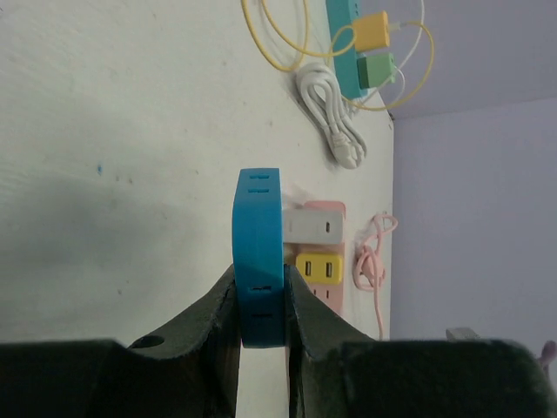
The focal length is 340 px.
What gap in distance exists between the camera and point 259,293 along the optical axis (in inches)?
4.55

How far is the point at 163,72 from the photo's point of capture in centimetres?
20.2

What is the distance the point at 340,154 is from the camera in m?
0.42

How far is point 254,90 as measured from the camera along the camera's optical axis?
0.29 m

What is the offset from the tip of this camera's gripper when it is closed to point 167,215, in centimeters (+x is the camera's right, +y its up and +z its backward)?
(-6.2, 2.2, -5.5)

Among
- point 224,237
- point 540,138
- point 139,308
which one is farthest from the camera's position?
point 540,138

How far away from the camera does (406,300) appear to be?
32.44 inches

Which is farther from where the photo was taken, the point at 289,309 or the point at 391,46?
the point at 391,46

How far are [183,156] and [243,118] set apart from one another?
0.257 feet

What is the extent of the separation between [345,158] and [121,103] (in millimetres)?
293

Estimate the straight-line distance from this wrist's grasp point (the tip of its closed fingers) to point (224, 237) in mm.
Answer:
109

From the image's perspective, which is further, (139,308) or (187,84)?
(187,84)

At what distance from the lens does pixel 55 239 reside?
14.7cm

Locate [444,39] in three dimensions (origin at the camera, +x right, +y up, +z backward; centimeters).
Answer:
(28.2, 30.2, -59.0)

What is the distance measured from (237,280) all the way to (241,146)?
0.18 m

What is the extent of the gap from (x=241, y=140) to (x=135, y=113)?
9.9cm

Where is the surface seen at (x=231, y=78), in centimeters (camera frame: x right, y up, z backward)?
(-4.0, 10.3, -26.1)

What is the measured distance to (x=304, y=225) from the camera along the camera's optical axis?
0.930 feet

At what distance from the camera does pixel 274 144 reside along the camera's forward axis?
0.32 metres

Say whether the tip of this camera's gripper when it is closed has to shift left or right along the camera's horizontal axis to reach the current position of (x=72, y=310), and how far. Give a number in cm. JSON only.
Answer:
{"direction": "left", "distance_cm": 8.8}

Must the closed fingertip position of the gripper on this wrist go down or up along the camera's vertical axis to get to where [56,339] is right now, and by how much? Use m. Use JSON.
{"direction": "down", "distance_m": 0.031}

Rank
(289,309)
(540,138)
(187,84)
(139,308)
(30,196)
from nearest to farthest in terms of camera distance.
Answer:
(289,309) → (30,196) → (139,308) → (187,84) → (540,138)

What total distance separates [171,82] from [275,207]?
0.455ft

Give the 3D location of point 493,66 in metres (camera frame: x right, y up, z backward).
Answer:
(0.406, 0.282, -0.652)

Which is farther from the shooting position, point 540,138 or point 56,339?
point 540,138

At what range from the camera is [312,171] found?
0.40m

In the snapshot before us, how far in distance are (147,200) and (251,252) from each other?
0.10 meters
